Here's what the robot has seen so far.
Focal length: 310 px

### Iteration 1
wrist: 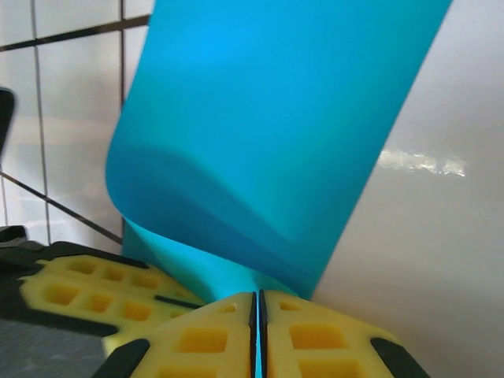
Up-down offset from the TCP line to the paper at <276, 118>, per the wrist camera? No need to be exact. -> Up: 5 cm.

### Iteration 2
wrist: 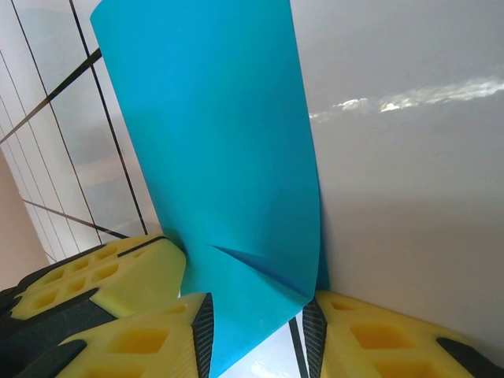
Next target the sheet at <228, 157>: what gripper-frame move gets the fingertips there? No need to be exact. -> Left: 1 cm, up: 4 cm, forward: 3 cm.

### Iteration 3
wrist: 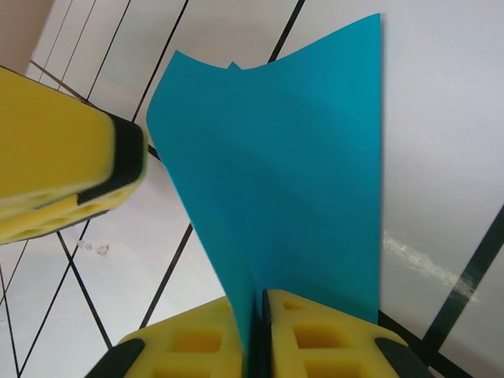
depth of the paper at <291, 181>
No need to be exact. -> Approx. 11 cm.

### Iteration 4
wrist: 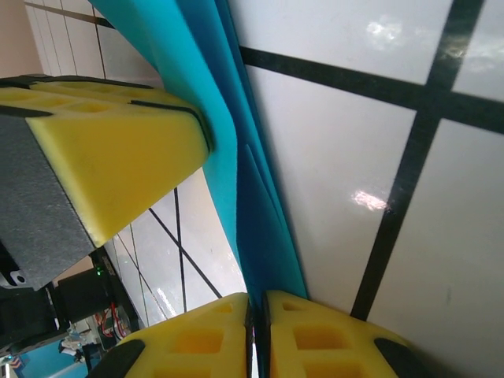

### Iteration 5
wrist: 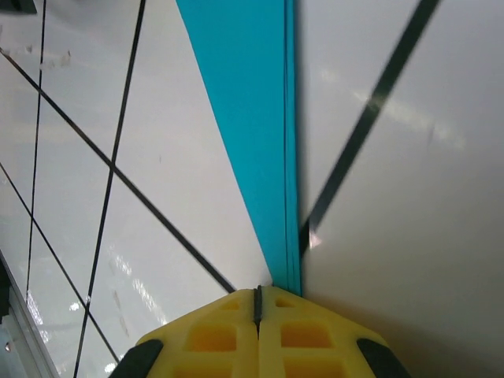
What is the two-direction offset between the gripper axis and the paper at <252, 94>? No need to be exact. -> Left: 0 cm, up: 6 cm.
